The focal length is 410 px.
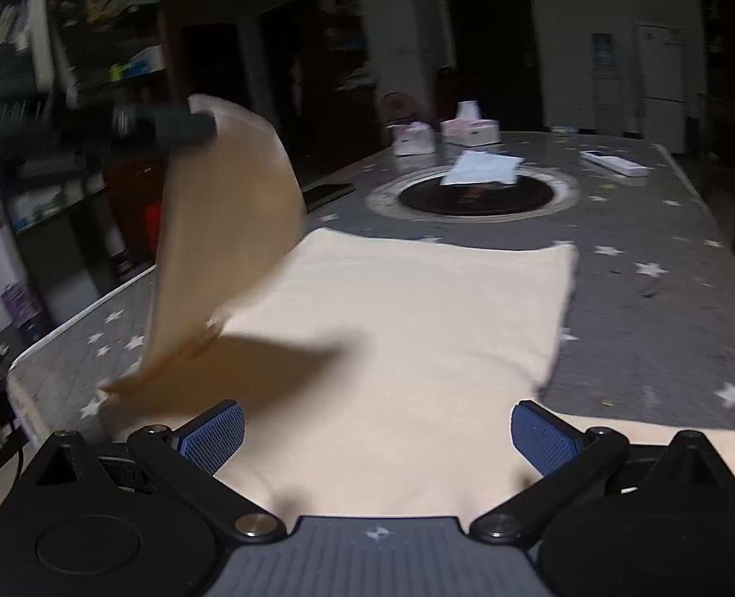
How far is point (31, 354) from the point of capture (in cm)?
36.2

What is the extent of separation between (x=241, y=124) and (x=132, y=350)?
0.268 metres

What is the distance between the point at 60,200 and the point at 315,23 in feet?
9.633

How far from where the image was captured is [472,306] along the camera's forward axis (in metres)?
0.295

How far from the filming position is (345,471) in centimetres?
18.8

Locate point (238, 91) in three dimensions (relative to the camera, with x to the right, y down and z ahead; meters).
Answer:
(-1.611, -2.580, 4.521)

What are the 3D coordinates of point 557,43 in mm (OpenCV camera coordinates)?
(2122, -2894, 3644)

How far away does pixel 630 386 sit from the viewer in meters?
0.204

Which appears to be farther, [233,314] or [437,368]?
[233,314]

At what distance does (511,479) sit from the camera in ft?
0.547

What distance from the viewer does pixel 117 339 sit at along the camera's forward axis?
0.356m

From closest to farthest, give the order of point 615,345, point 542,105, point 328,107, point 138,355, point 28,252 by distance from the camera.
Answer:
point 615,345 < point 138,355 < point 28,252 < point 328,107 < point 542,105

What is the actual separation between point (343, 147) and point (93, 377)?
3.915 metres

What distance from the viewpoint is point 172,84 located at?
6.895 ft

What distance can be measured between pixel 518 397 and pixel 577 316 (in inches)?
4.18

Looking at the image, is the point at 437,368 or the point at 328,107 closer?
the point at 437,368

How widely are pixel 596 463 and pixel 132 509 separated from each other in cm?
8.3

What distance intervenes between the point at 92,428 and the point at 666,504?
32.6 centimetres

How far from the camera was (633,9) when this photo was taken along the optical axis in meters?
2.932

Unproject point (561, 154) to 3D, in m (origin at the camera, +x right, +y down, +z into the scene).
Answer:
(0.391, -0.293, 0.734)

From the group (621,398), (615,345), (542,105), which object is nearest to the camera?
(621,398)

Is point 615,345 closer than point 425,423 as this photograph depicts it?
No

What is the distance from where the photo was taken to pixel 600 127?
3.826m
